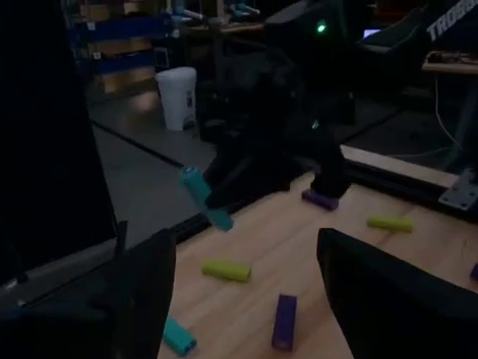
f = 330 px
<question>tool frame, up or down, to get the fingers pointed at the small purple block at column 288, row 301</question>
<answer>Down.</answer>
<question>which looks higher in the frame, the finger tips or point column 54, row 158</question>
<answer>Point column 54, row 158.</answer>
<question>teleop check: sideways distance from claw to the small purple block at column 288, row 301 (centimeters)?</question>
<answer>8.4 cm to the right.</answer>
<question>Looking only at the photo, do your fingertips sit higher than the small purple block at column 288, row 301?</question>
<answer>Yes.</answer>
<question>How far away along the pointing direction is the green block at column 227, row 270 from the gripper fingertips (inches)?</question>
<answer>13.5 in.</answer>
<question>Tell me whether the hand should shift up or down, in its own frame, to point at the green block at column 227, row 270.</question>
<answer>Down.</answer>
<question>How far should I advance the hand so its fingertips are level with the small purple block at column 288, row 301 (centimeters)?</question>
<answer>27.5 cm.</answer>
